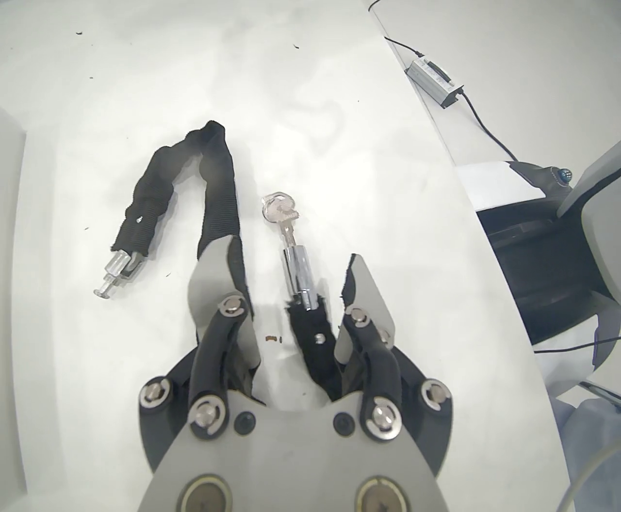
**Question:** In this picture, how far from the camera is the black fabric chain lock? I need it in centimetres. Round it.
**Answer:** 17

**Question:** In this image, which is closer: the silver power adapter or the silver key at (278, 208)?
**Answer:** silver key

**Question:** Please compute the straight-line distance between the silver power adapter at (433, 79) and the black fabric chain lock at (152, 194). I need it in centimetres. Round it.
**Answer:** 141

